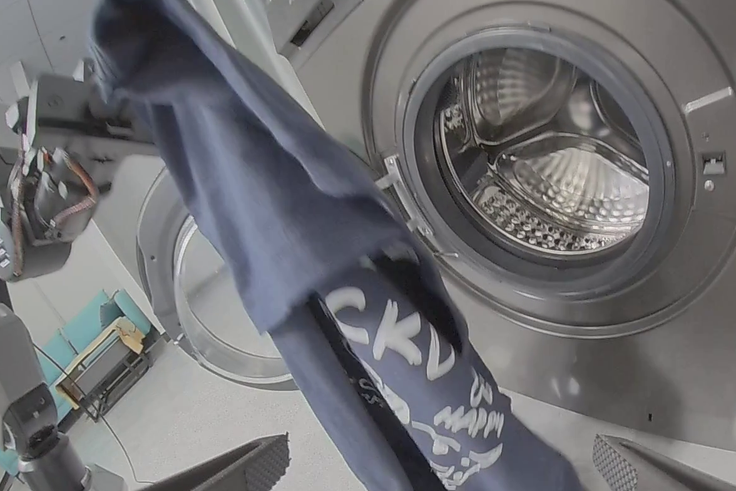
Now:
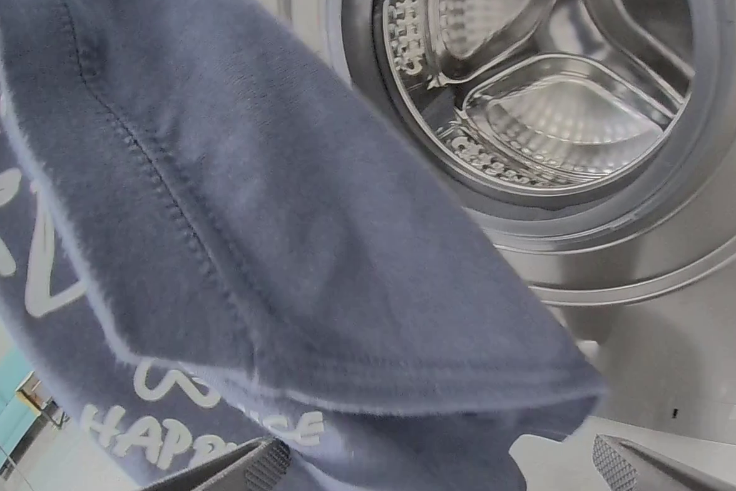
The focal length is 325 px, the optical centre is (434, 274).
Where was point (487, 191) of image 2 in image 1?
[511, 249]
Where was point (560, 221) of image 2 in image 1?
[563, 283]
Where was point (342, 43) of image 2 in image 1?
[413, 148]
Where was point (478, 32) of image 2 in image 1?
[508, 106]
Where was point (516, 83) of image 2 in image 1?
[537, 150]
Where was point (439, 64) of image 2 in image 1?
[476, 129]
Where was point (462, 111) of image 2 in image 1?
[493, 166]
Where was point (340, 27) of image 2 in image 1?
[412, 138]
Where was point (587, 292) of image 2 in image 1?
[582, 329]
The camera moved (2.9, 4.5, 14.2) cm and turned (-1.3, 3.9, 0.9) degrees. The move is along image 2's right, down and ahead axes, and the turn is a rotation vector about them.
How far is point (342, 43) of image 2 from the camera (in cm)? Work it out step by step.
Match in image 1: (413, 148)
Lens distortion: too large to triangulate
Depth by eye ≈ 26.4 cm
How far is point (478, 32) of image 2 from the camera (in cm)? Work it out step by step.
Match in image 1: (508, 106)
Lens distortion: too large to triangulate
Depth by eye ≈ 45.5 cm
